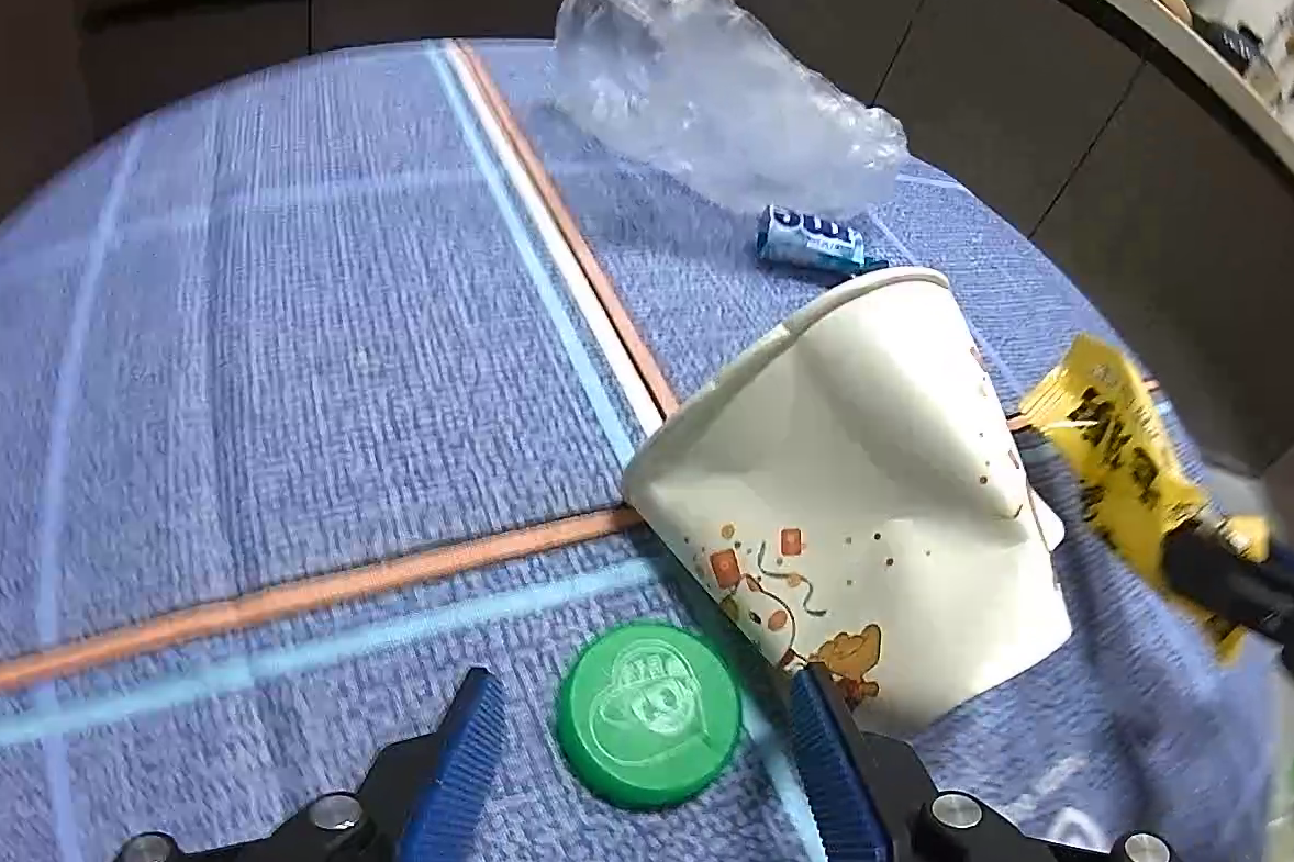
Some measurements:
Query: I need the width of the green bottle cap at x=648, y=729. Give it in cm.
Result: 3.8 centimetres.
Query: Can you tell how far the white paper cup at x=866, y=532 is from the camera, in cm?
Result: 12.3 centimetres.
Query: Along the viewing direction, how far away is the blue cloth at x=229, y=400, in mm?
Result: 147 millimetres.
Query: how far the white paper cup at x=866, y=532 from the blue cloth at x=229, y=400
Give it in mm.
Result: 154 millimetres.
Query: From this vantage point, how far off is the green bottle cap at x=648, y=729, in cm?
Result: 12.5 centimetres.
